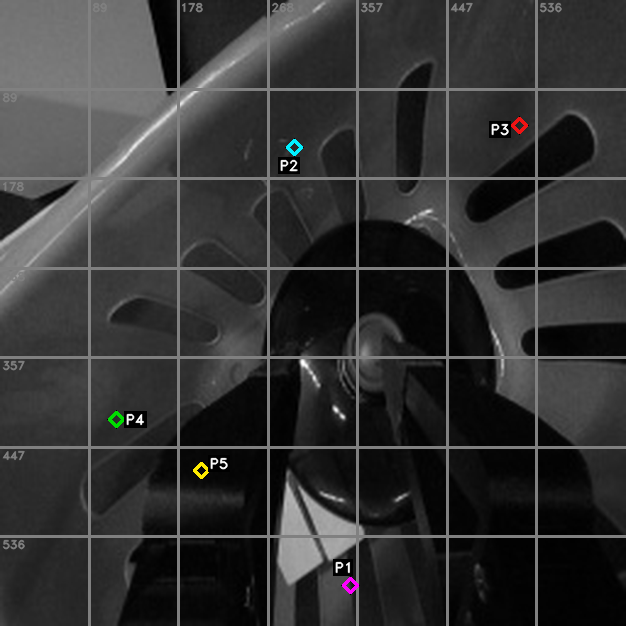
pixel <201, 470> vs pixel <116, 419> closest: Pixel <201, 470>
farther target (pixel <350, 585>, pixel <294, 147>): Pixel <350, 585>
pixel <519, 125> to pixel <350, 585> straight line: 7 inches
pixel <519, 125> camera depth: 6 inches
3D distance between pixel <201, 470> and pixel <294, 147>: 4 inches
